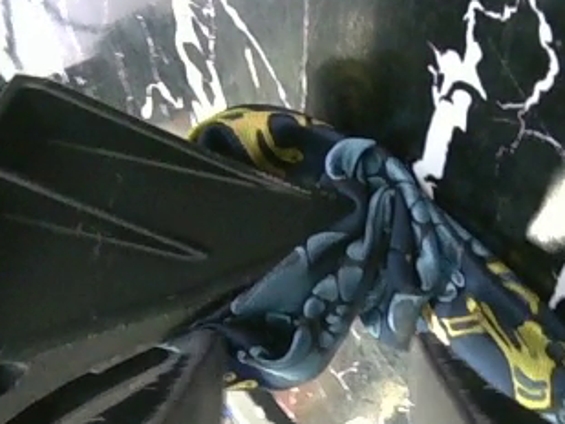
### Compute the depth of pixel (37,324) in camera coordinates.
Seen from the camera, pixel (37,324) lies at a depth of 5.4in.

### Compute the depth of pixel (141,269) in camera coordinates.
Seen from the camera, pixel (141,269) lies at a depth of 5.7in.

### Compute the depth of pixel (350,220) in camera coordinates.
Seen from the camera, pixel (350,220) lies at a depth of 5.9in.

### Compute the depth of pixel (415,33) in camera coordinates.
Seen from the camera, pixel (415,33) lies at a depth of 5.0in.

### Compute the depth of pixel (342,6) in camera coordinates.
Seen from the camera, pixel (342,6) lies at a depth of 5.6in.

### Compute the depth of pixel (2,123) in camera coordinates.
Seen from the camera, pixel (2,123) lies at a depth of 5.9in.

